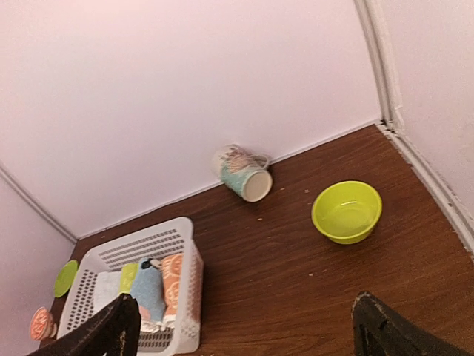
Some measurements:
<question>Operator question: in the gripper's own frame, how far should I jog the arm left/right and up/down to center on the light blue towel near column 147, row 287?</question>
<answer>You'd move 6.7 inches left and 10.1 inches down.</answer>
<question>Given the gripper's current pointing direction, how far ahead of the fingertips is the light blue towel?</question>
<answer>The light blue towel: 8.8 inches.</answer>
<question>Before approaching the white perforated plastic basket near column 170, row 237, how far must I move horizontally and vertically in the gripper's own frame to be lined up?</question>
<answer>Move 5.6 inches left and 8.5 inches down.</answer>
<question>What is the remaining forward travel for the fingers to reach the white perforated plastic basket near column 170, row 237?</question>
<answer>12.8 inches along the approach axis.</answer>
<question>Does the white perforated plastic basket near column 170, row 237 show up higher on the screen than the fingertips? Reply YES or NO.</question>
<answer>YES.</answer>
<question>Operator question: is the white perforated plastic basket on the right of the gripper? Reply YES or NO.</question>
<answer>NO</answer>
